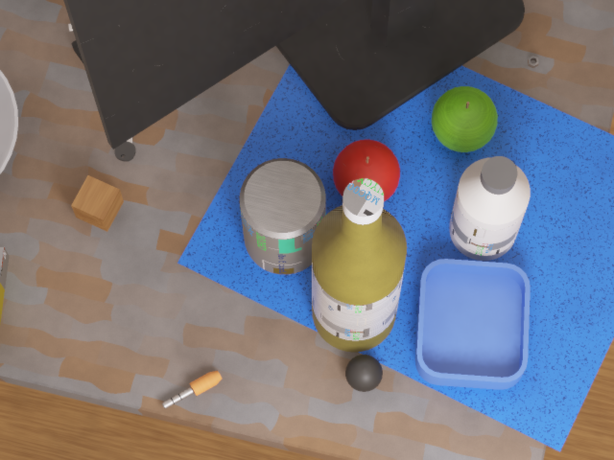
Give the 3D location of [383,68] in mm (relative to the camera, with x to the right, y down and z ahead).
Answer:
(72, -153, 1571)

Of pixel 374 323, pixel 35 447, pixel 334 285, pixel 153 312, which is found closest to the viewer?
pixel 334 285

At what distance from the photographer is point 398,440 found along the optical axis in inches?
57.77

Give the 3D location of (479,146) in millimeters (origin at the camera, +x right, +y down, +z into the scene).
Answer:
(158, -77, 1524)

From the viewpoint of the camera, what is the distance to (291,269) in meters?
1.50

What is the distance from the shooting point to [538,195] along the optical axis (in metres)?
1.54

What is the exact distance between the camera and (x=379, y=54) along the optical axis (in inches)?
62.06

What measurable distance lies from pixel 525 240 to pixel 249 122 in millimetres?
280

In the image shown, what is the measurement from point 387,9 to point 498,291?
0.28 m

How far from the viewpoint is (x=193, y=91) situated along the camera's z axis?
4.773ft

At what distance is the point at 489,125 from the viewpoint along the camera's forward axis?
151.4 cm

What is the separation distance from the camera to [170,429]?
209.1cm

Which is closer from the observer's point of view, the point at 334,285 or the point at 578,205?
the point at 334,285

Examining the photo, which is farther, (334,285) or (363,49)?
(363,49)

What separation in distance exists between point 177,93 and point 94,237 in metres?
0.18

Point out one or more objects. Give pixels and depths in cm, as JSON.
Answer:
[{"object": "plug", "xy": [196, 387], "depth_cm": 147.0}, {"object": "can", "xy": [281, 214], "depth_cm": 141.9}]

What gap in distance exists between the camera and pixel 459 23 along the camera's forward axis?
5.205 ft

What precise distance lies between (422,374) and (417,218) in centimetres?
15.0
